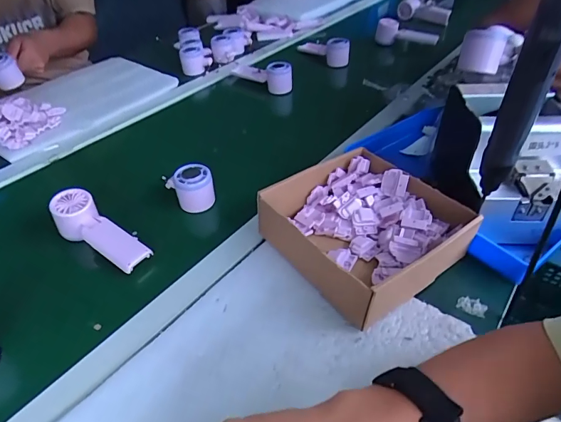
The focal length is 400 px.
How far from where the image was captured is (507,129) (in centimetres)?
38.2

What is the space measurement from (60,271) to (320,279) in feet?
1.806

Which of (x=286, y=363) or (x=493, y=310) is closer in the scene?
(x=286, y=363)

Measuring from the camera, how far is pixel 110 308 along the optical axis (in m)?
0.782

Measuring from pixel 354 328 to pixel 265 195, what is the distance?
19.7 centimetres

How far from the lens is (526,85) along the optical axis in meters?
0.340

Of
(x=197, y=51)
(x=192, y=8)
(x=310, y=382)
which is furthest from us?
(x=192, y=8)

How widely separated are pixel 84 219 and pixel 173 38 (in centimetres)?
78.4

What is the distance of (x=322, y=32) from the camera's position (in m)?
1.271

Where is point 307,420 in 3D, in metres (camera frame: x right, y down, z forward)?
(0.017, 0.137, 0.258)

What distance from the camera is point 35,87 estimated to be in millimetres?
1153

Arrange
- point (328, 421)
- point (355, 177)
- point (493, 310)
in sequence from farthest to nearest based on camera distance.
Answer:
point (355, 177) → point (493, 310) → point (328, 421)

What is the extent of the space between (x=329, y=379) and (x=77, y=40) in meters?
1.184

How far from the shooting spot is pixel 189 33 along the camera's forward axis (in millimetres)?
1148

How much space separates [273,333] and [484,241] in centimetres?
28.6

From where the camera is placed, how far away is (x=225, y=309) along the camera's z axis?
0.469 m

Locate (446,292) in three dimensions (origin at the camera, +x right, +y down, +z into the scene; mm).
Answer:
(200, 99, 479)

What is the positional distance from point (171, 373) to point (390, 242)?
29.8 centimetres

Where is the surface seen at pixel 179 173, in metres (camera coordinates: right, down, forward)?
(-0.154, -0.057, 0.602)

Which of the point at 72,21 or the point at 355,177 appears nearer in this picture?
the point at 355,177

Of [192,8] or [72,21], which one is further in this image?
[192,8]

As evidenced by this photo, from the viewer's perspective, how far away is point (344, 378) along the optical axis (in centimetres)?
40.2

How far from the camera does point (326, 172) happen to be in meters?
0.587
